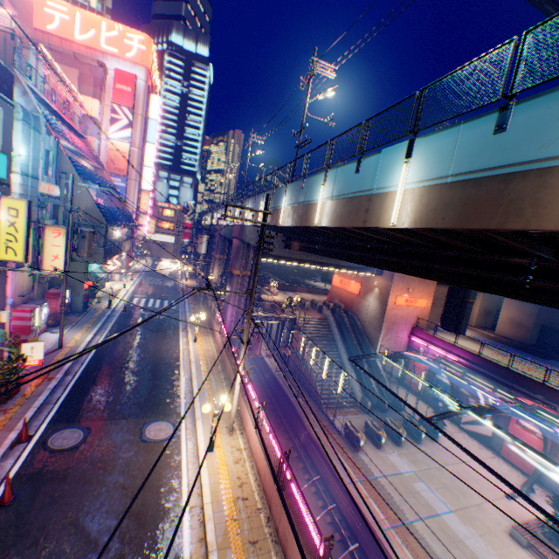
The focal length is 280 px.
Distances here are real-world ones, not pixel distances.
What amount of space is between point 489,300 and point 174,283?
5088cm

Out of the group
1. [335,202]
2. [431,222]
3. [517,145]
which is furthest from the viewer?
[335,202]

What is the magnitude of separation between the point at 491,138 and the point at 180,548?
41.5 feet

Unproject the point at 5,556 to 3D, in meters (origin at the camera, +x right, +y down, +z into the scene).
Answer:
(-6.62, 6.71, 6.76)

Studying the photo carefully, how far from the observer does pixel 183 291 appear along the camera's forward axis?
36.9m

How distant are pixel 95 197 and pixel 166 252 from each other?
128 ft

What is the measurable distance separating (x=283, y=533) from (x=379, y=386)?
2516cm

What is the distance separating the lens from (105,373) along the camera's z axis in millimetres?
15133

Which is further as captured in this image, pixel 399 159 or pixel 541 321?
pixel 541 321

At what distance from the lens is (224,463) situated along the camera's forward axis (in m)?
10.3

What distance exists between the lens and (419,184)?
7645mm

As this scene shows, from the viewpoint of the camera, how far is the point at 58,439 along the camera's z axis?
10.4 meters

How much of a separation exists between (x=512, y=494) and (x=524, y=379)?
27.0 ft

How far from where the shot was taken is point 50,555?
22.8ft

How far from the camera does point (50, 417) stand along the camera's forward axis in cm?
1139

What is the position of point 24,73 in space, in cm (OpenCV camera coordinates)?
(-1958, -1577, 2142)

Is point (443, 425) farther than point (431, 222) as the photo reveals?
Yes

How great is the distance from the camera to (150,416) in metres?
12.4

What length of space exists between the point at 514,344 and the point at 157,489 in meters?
47.3

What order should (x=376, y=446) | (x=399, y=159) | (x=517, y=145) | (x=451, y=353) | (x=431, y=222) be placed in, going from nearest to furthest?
(x=517, y=145) < (x=431, y=222) < (x=399, y=159) < (x=376, y=446) < (x=451, y=353)

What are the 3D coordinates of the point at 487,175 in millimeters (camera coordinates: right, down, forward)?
(4440, -2225, 5957)

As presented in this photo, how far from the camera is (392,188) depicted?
28.3ft

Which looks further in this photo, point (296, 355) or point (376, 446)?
point (296, 355)
